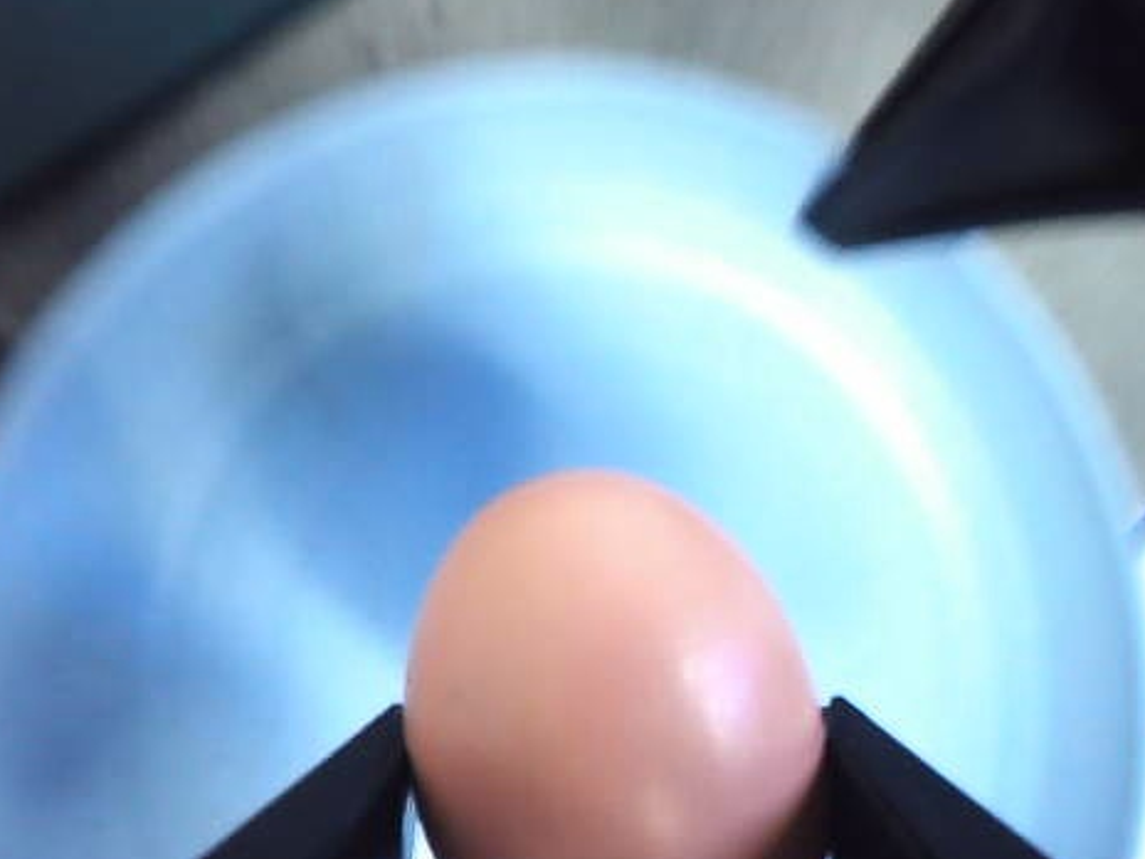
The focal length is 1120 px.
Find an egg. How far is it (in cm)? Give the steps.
Location: (618, 726)
Edge pixels: (410, 752), (820, 752)
Size in pixels = 820 - 410 = 410 px
True size ~ 4.2 cm
Depth = focal length * true size / size in pixels = 1120 * 4.2 / 410 = 11.5 cm
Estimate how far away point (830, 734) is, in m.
0.118
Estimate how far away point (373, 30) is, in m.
0.318
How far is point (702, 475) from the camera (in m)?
0.222
